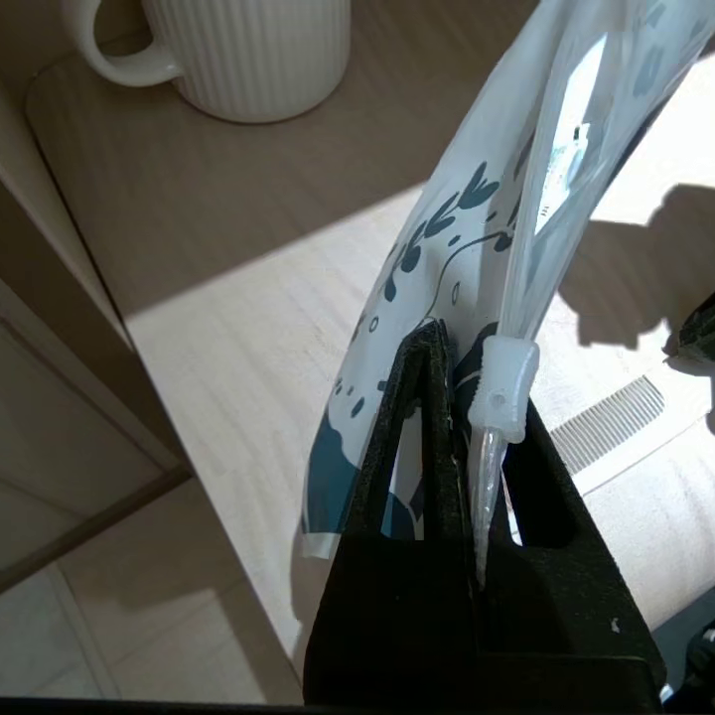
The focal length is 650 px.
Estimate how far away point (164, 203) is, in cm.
28.7
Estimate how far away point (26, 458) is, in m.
0.694
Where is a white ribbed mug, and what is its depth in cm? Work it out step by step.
Pixel: (248, 56)
Edges: (87, 61), (347, 61)
Size in pixels = 347 - 87 = 260 px
Actual size ≈ 11.3 cm
Distance from the camera = focal length × actual size / size in pixels = 650 × 11.3 / 260 = 28.3 cm
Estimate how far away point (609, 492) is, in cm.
25.0
